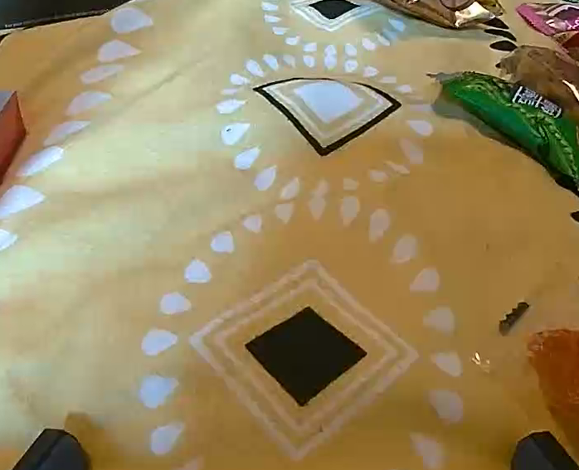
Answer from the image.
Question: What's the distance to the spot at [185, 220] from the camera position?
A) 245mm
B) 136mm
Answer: B)

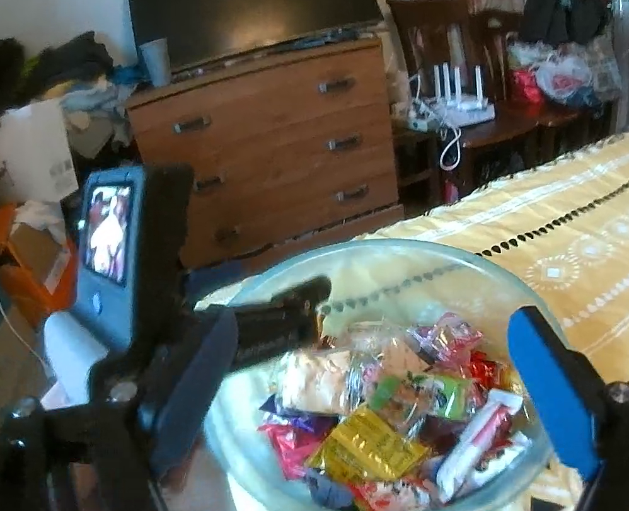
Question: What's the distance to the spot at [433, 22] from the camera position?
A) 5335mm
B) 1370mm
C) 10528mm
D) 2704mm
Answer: B)

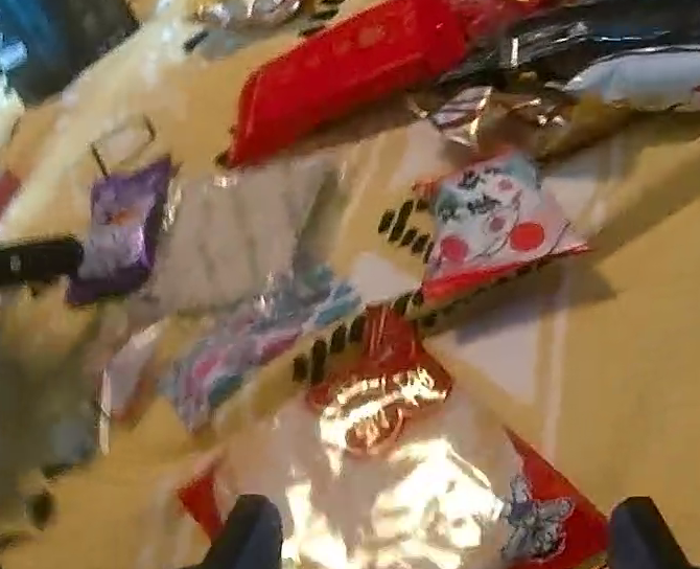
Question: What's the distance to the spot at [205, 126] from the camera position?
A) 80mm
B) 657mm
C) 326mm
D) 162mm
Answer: C)

